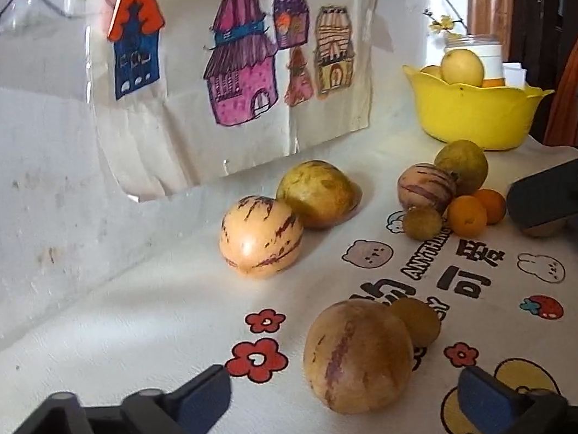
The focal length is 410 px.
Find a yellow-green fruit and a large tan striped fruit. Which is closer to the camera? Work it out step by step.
Yellow-green fruit: pixel (319, 192), depth ≈ 28.5 cm
Large tan striped fruit: pixel (355, 358), depth ≈ 15.5 cm
Comparison: 15.5 < 28.5
Closer: large tan striped fruit
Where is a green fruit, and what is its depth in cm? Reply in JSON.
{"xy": [460, 164], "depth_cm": 35.3}
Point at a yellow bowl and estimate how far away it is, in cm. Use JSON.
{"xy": [477, 117], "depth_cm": 47.0}
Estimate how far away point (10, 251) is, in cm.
17.6
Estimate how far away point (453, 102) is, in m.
0.469
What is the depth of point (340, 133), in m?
0.448
